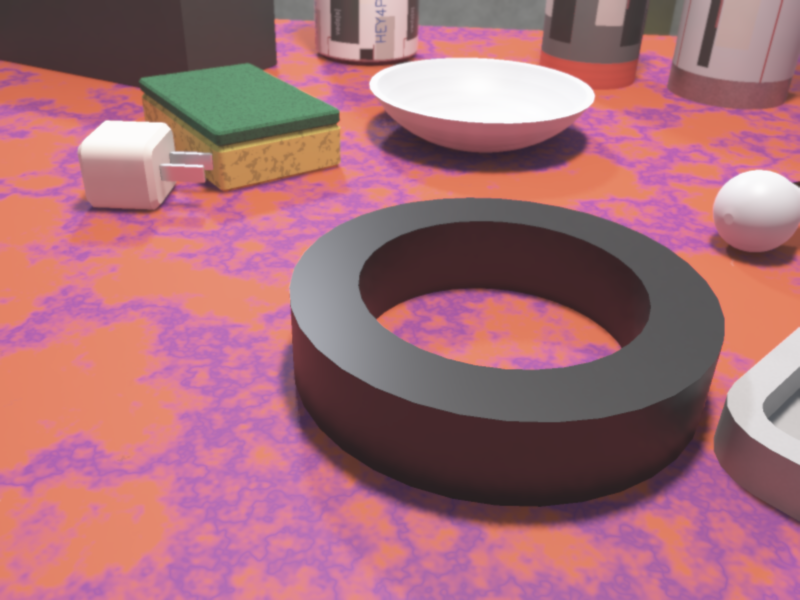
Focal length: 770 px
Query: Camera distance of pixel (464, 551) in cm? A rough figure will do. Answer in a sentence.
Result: The estimated depth of pixel (464, 551) from the camera is 16 centimetres.
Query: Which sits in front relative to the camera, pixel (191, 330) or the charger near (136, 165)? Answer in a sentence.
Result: Checking pixel (191, 330) against the charger near (136, 165), the one with less depth is pixel (191, 330).
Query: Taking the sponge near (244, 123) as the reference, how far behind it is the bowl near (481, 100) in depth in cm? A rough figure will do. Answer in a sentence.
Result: Measured from the camera, the bowl near (481, 100) sits behind the sponge near (244, 123) by 10 centimetres.
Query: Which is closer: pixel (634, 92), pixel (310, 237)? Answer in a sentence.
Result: Looking at pixel (634, 92) and pixel (310, 237), what sits nearer the lens is pixel (310, 237).
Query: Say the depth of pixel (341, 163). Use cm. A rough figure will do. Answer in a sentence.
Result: The camera is separated from pixel (341, 163) by 34 centimetres.
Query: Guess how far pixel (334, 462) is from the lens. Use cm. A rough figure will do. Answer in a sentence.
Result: The depth of pixel (334, 462) is 18 centimetres.
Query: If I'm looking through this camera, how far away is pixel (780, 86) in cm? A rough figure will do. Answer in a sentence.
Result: The photo places pixel (780, 86) at a depth of 42 centimetres.
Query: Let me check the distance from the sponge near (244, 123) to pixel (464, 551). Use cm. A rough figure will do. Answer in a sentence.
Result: The Euclidean distance from the sponge near (244, 123) to pixel (464, 551) measures 20 centimetres.
